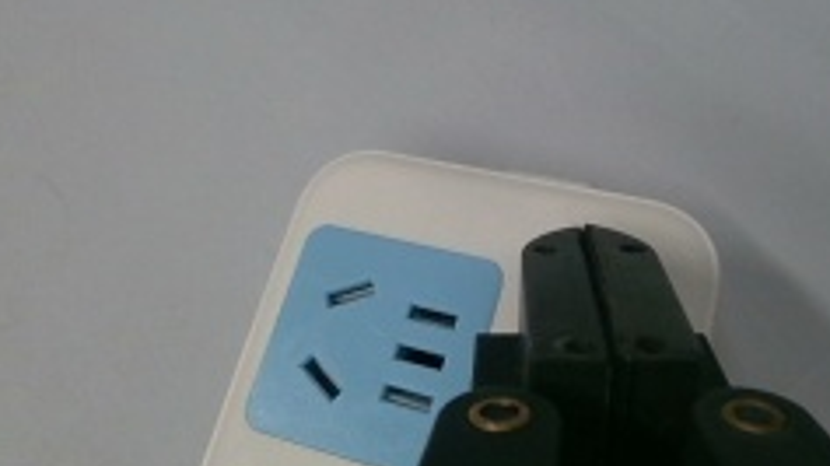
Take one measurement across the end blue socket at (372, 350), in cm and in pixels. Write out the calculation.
Real size ≈ 3.3 cm
Edges: (339, 453), (408, 244)
Apparent size = sqrt((408 - 339)^2 + (453 - 244)^2) = 220 px
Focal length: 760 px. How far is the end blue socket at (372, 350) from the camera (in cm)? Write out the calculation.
Distance from the camera = focal length * real size / apparent size = 760 * 3.3 / 220 = 11.4 cm
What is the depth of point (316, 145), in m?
0.165
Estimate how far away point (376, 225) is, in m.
0.123
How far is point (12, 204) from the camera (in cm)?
17.8
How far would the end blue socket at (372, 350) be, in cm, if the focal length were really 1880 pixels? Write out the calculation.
Distance from the camera = focal length * real size / apparent size = 1880 * 3.3 / 220 = 28.2 cm
